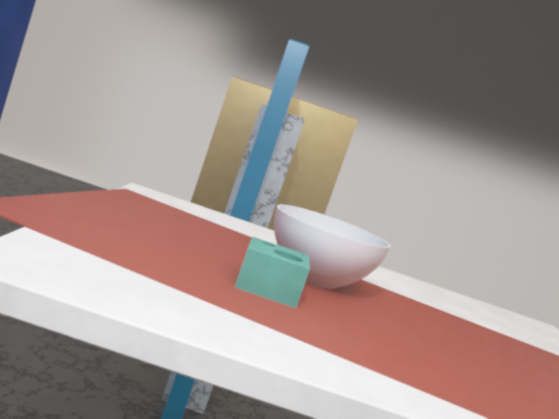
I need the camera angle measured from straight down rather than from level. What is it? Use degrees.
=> 82 degrees
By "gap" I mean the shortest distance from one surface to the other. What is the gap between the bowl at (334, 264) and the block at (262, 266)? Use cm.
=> 2 centimeters
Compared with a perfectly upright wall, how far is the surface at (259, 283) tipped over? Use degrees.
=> 0 degrees
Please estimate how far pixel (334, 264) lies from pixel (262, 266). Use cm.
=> 12 centimeters
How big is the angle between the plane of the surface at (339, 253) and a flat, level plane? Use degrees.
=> 76 degrees
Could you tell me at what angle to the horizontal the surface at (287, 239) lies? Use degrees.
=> 68 degrees
